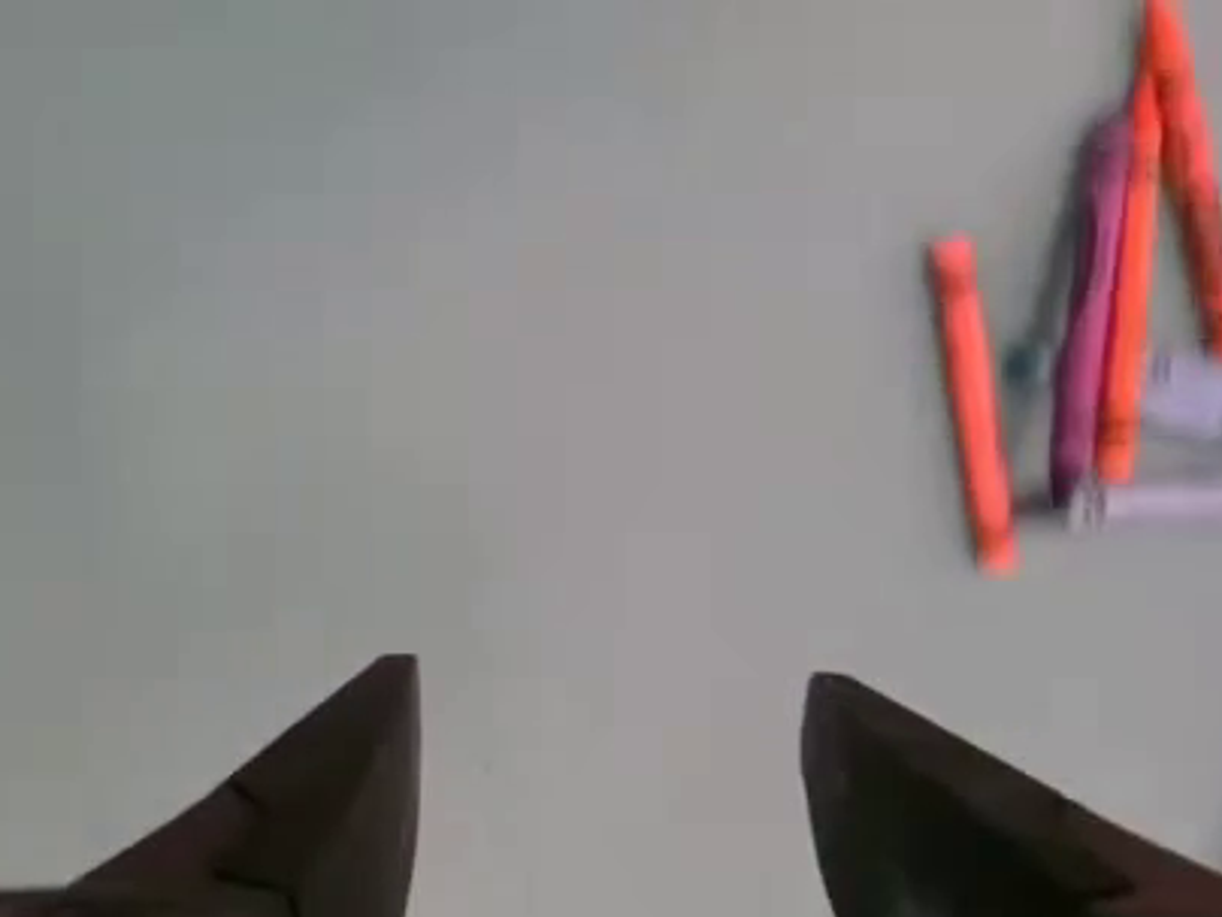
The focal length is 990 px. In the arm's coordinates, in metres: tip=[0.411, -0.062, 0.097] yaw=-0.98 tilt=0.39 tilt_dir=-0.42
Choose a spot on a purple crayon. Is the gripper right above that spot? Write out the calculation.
Purple crayon: at (1084, 343)
Going straight down, the gripper lands at: (421, 567)
Offset right in the image: about 0.156 m
Offset up in the image: about 0.047 m
Image right, in the arm's axes = (cos(yaw), sin(yaw)) = (cos(-0.98), sin(-0.98)) = (0.557, -0.830)
Image up, in the arm's axes = (-sin(yaw), cos(yaw)) = (0.830, 0.557)
Move = offset right * image right + offset up * image up = 0.156 * (0.557, -0.830) + 0.047 * (0.830, 0.557) = (0.126, -0.103) m
Target = tip + move = (0.411, -0.062) + (0.126, -0.103) = (0.537, -0.165) m
Length of the move = sqrt(0.126^2 + (-0.103)^2) = 0.163 m
Lined up (within 0.02 m)? 0.163 >= 0.02, so no
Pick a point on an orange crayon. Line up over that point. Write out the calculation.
Orange crayon: at (951, 255)
Going straight down, the gripper lands at: (421, 567)
Offset right in the image: about 0.122 m
Offset up in the image: about 0.066 m
Image right, in the arm's axes = (cos(yaw), sin(yaw)) = (cos(-0.98), sin(-0.98)) = (0.557, -0.830)
Image up, in the arm's axes = (-sin(yaw), cos(yaw)) = (0.830, 0.557)
Move = offset right * image right + offset up * image up = 0.122 * (0.557, -0.830) + 0.066 * (0.830, 0.557) = (0.123, -0.064) m
Target = tip + move = (0.411, -0.062) + (0.123, -0.064) = (0.534, -0.126) m
Length of the move = sqrt(0.123^2 + (-0.064)^2) = 0.139 m
Lined up already (within 0.02 m)? 0.139 >= 0.02, so no
